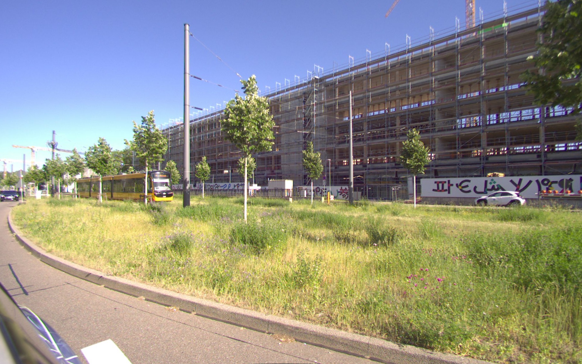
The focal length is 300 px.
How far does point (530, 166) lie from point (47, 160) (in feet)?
215

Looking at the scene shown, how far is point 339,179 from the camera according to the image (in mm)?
56797

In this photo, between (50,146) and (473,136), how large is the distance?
58.1 meters

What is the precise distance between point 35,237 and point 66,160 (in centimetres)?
2981

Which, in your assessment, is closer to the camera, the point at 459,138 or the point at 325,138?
the point at 459,138

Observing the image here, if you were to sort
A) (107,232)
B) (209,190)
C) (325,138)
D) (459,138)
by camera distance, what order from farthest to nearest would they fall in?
(209,190)
(325,138)
(459,138)
(107,232)

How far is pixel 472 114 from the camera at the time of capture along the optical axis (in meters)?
42.8

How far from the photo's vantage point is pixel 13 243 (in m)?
8.05

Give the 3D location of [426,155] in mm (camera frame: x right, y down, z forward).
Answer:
(10194, -1829, 21966)

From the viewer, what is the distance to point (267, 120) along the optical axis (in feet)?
38.2

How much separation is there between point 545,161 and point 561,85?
35.4m

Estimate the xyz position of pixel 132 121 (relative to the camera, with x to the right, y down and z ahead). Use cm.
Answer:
(-927, -349, 1827)

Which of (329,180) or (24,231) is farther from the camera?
(329,180)

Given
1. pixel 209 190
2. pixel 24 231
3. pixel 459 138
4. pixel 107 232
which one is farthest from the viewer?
pixel 209 190

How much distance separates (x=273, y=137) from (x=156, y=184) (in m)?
24.5

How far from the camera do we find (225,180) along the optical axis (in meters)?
74.8

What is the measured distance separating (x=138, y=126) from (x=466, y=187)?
31.1m

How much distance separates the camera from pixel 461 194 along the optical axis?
3189cm

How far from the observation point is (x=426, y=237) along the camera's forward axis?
31.0ft

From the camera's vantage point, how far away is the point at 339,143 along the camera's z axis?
169 ft

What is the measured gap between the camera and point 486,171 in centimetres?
3616

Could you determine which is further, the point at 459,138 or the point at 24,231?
the point at 459,138

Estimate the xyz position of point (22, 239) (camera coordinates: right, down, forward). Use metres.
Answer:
(-6.88, 1.49, 7.88)
